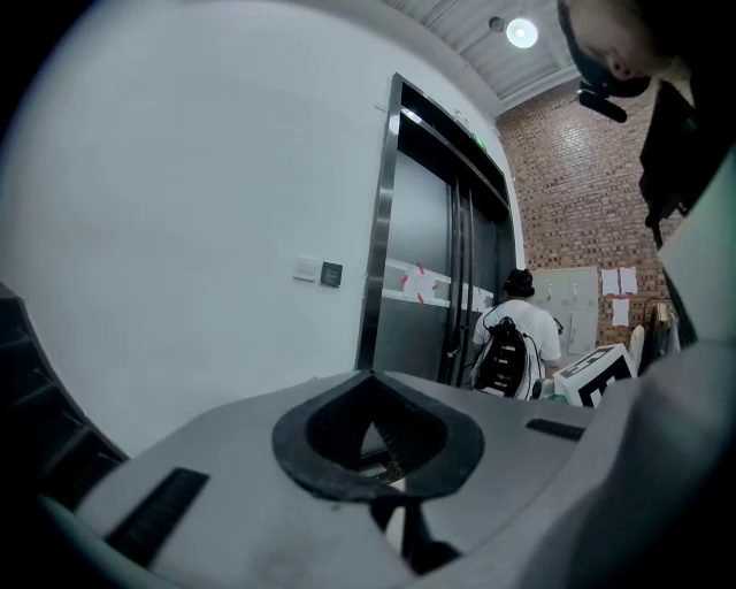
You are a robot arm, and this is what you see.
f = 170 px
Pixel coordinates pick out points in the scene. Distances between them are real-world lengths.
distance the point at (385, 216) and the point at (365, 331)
21.2 inches
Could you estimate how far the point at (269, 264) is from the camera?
22.8 inches
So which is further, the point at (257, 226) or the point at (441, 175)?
the point at (441, 175)
